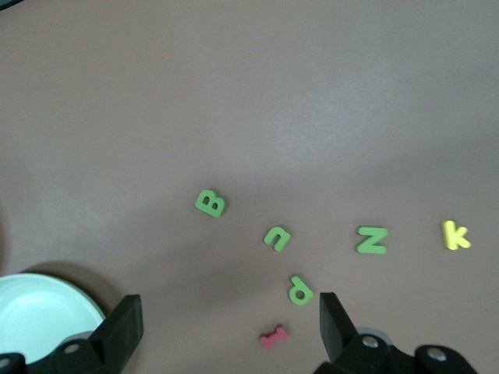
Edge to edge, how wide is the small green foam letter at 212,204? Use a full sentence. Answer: A gripper closing on the small green foam letter at 212,204 needs an opening of about 3.1 cm.
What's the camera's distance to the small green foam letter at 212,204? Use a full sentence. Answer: The image puts the small green foam letter at 212,204 at a depth of 34.6 cm.
